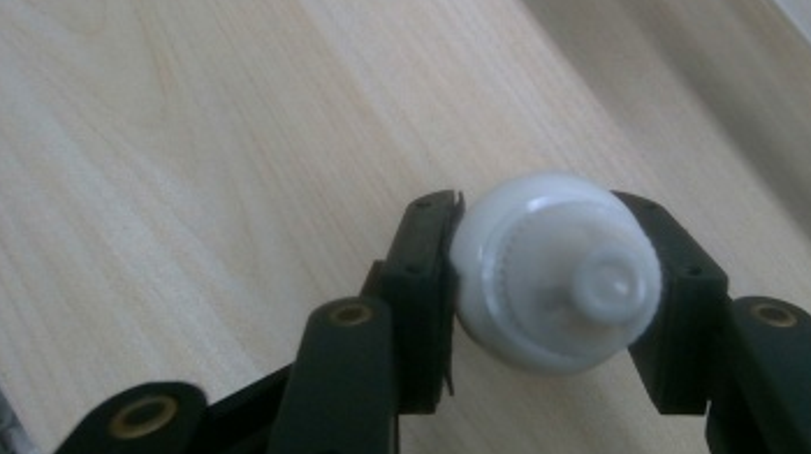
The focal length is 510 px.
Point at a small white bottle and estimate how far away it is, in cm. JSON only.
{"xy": [554, 260], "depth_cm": 7.0}
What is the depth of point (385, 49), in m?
0.13
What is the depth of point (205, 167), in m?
0.13
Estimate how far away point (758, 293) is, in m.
0.13
